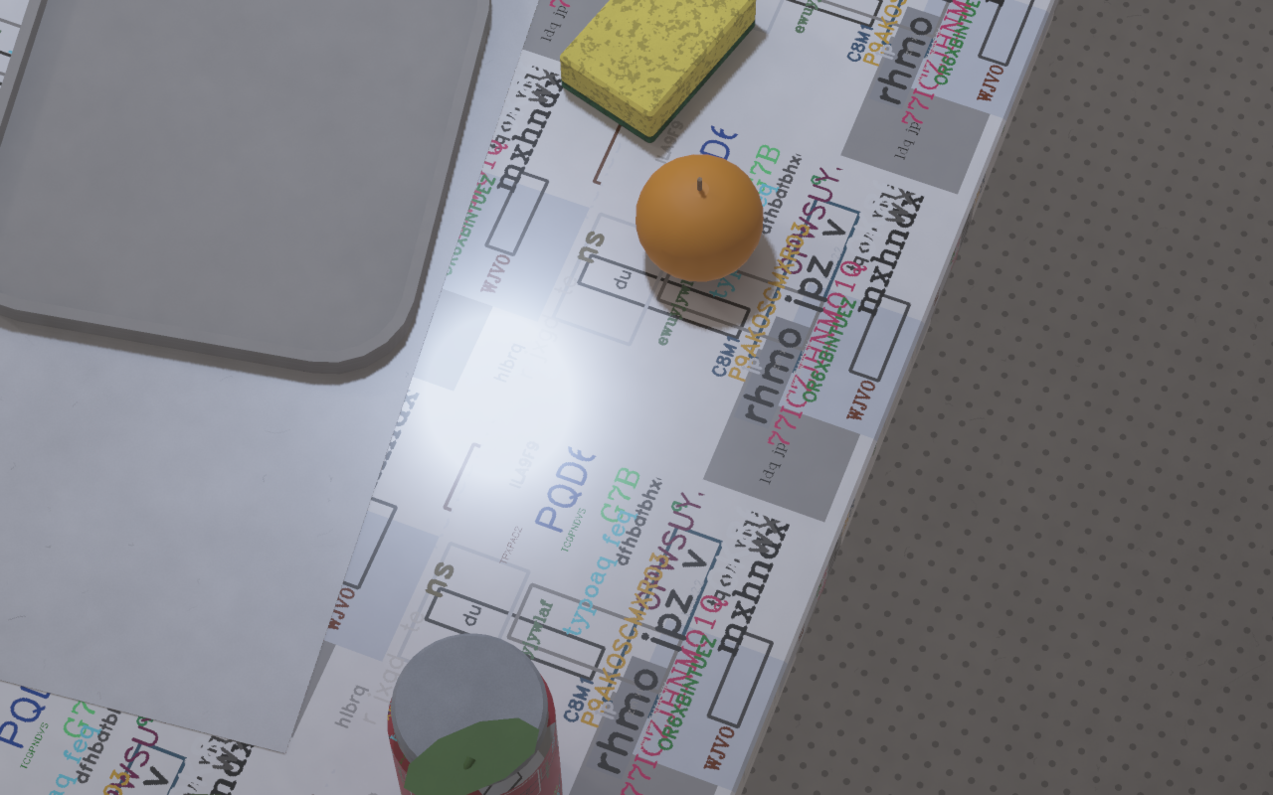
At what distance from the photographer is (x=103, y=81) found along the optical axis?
1.868 metres

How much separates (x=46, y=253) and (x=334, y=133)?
167mm

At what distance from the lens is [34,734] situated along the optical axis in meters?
1.707

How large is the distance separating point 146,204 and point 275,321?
101mm

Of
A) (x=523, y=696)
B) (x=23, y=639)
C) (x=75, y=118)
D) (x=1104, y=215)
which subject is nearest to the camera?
(x=523, y=696)

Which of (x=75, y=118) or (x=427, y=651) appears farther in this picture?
(x=75, y=118)

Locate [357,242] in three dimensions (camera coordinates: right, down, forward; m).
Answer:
(-0.148, -0.082, 1.822)

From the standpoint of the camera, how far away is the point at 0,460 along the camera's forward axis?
1772 millimetres

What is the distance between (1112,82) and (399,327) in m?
1.094

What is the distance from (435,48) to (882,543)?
80.7 centimetres

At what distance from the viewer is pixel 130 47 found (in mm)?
1877

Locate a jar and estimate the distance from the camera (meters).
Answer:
(471,695), 1.569 meters

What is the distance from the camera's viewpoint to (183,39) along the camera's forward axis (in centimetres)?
187.9

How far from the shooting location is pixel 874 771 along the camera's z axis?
2.485 metres

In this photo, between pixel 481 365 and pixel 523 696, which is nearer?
pixel 523 696

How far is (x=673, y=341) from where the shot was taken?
1.799 m

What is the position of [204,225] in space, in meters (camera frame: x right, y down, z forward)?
(-0.230, -0.092, 1.828)

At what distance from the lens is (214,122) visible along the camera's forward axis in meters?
1.856
